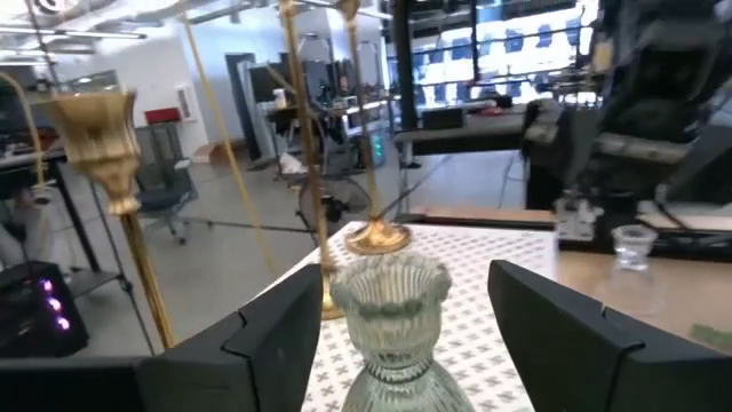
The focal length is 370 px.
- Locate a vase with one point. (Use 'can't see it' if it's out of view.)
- (394, 309)
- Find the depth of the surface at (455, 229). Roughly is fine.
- 37 cm
